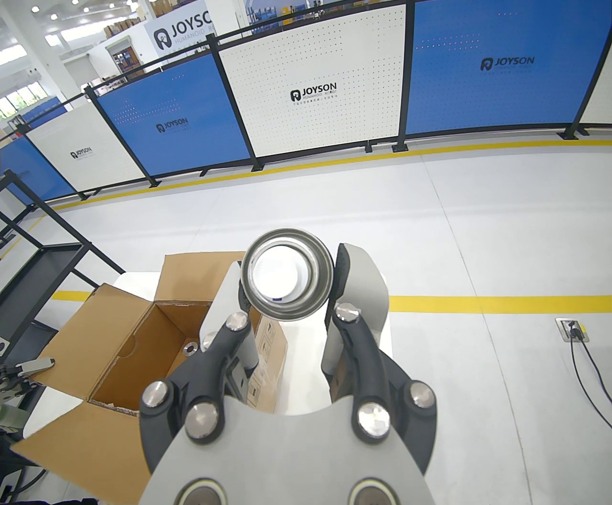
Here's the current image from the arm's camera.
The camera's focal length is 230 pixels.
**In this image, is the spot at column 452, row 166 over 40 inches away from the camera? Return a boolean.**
True

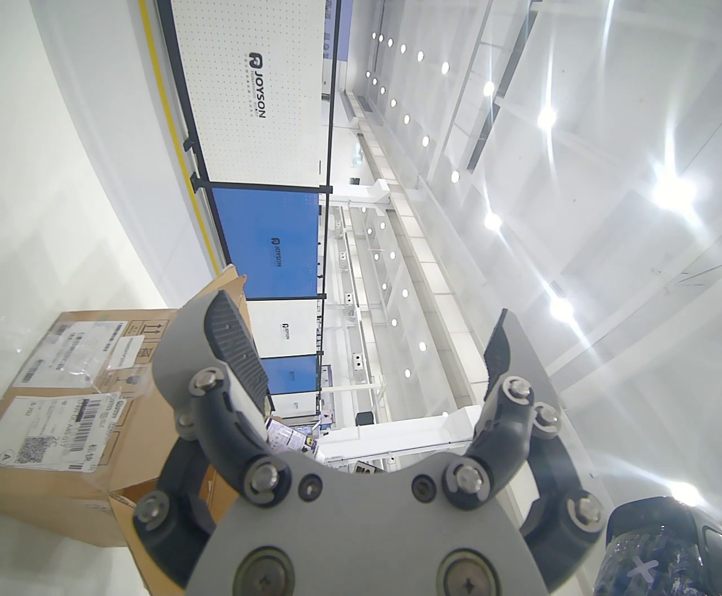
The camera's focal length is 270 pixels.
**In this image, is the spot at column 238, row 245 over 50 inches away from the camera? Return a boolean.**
True

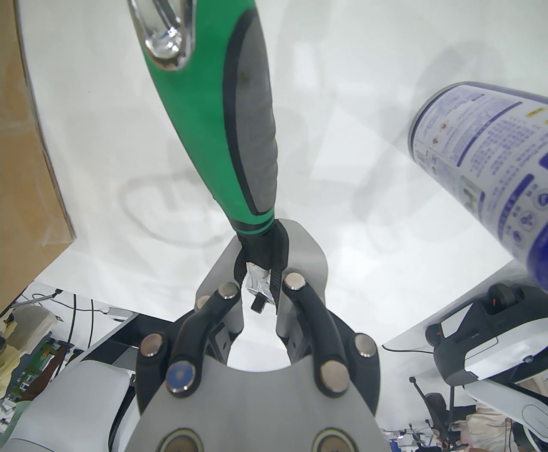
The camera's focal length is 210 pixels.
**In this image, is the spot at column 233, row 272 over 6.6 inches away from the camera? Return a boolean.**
False

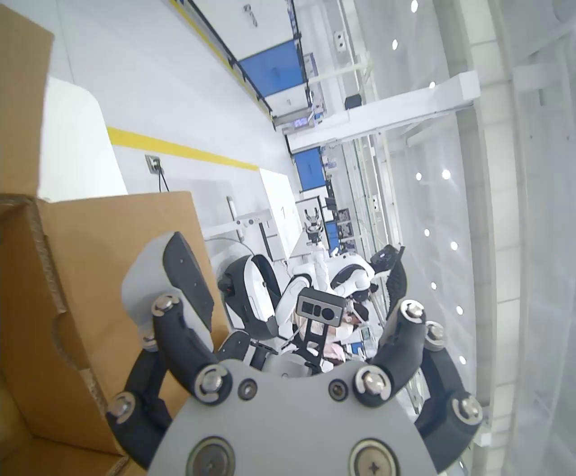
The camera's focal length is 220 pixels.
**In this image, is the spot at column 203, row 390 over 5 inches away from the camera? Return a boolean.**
False

